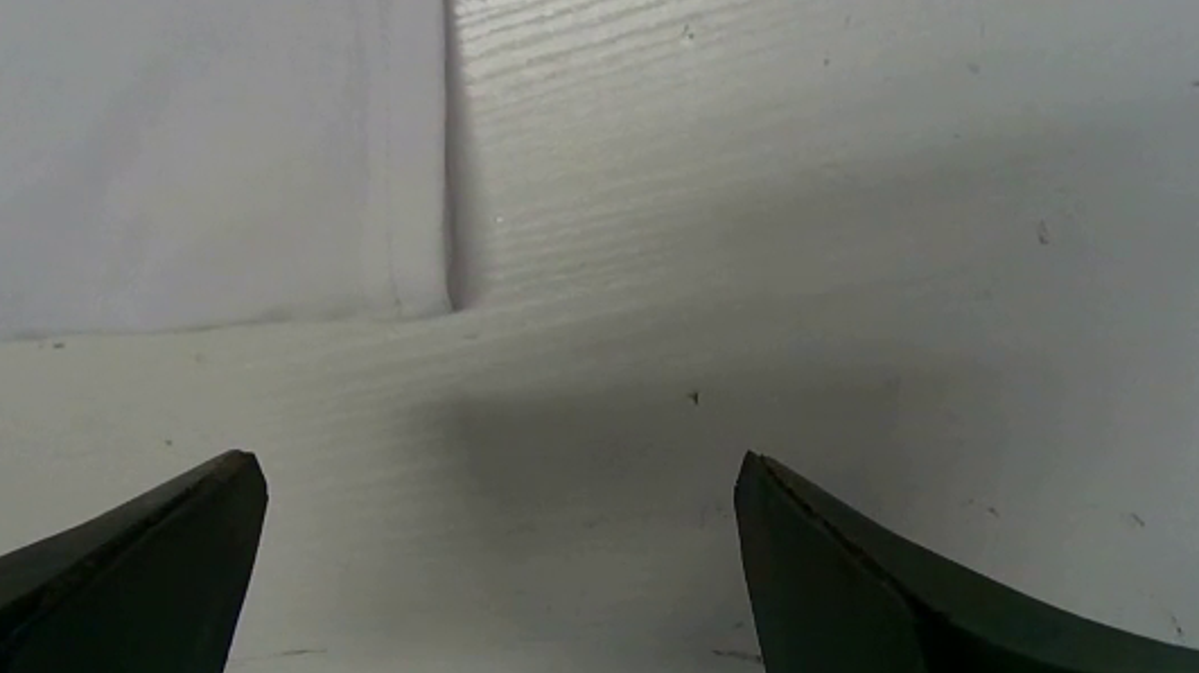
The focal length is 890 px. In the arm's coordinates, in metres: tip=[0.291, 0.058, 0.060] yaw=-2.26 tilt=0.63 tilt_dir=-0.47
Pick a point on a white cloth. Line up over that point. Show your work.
White cloth: at (132, 59)
Where the gripper would land: (544, 392)
Gap right in the image ≈ -0.090 m
Gap up in the image ≈ 0.071 m
Image right, in the arm's axes = (cos(yaw), sin(yaw)) = (cos(-2.26), sin(-2.26)) = (-0.636, -0.772)
Image up, in the arm's axes = (-sin(yaw), cos(yaw)) = (0.772, -0.636)
Move = gap right × image right + gap up × image up = -0.090 × (-0.636, -0.772) + 0.071 × (0.772, -0.636) = (0.112, 0.024) m
Target = tip + move = (0.291, 0.058) + (0.112, 0.024) = (0.403, 0.082) m
Length of the move = √(0.112² + 0.024²) = 0.115 m
Lined up to begin with (within 0.02 m)? 0.115 ≥ 0.02, so no
